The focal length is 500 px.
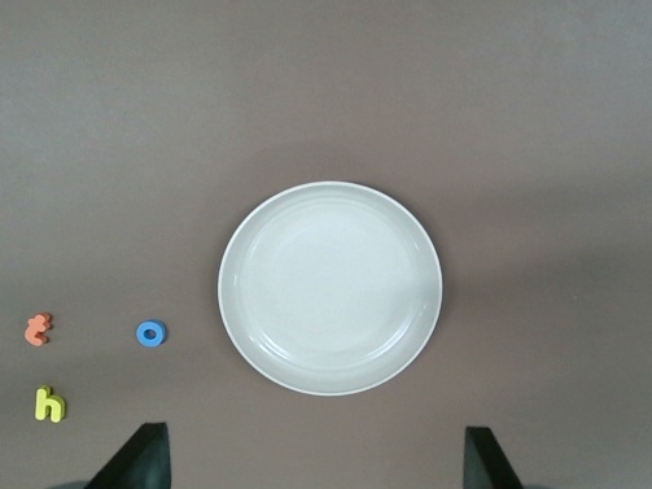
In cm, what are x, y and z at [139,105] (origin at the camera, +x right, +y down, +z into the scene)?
(-15.9, -11.9, 43.9)

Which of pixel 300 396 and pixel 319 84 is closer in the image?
pixel 319 84

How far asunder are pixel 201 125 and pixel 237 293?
0.151 meters

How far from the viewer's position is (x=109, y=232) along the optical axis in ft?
1.519

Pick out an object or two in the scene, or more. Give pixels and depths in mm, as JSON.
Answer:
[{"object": "beige plate", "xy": [329, 287], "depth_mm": 465}]

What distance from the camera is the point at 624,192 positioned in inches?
17.46

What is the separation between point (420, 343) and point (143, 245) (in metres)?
0.268

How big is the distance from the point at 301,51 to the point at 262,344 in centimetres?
26.2

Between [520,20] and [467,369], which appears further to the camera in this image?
[467,369]

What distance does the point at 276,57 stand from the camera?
16.87 inches

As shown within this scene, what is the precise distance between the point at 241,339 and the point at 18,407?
23.9cm

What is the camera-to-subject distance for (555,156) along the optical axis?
17.28 inches

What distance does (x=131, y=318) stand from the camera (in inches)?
18.87

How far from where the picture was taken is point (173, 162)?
44.9 centimetres

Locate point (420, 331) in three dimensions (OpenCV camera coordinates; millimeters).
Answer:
(88, 80, 459)

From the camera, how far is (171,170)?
0.450 metres

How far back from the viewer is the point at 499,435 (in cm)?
49.5

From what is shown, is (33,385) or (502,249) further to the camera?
(33,385)
